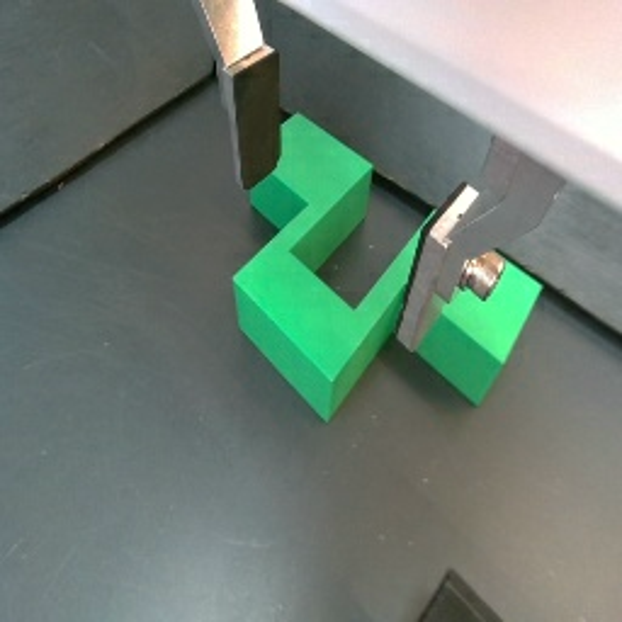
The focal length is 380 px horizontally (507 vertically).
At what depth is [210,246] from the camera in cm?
22.9

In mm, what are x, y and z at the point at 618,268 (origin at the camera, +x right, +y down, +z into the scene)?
(165, -18, 198)

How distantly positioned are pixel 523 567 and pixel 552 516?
2.4cm

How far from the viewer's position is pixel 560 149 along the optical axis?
0.062 meters

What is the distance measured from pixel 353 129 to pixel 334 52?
0.046 m

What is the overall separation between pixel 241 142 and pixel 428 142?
0.135 m

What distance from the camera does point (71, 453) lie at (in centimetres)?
16.8

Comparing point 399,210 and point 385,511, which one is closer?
point 385,511

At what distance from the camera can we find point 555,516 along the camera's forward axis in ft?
0.531

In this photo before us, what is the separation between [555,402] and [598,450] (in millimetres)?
23

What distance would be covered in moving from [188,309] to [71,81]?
0.493 feet

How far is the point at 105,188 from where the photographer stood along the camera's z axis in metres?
0.250

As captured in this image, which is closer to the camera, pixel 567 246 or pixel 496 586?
pixel 496 586

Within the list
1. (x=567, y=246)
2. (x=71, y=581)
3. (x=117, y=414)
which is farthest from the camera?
(x=567, y=246)

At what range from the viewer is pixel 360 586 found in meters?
0.148

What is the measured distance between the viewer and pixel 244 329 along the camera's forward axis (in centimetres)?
19.8

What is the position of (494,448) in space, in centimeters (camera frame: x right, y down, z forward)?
(8.8, 4.7, 17.5)

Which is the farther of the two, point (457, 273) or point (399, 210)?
point (399, 210)

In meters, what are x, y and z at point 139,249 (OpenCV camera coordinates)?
(-0.098, -0.029, 0.226)

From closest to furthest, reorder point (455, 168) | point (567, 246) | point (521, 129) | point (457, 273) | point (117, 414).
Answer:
point (521, 129) < point (457, 273) < point (117, 414) < point (567, 246) < point (455, 168)

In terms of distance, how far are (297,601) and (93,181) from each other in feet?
0.758

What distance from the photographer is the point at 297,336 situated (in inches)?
6.49

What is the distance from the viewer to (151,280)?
0.706ft
